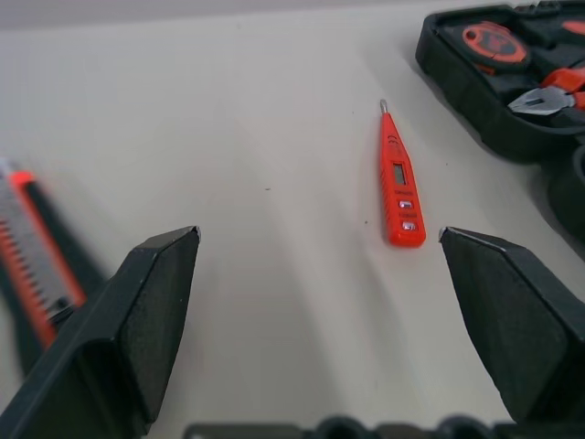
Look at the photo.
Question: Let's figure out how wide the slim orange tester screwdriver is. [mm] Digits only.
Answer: 17

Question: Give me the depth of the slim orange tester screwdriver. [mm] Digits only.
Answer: 182

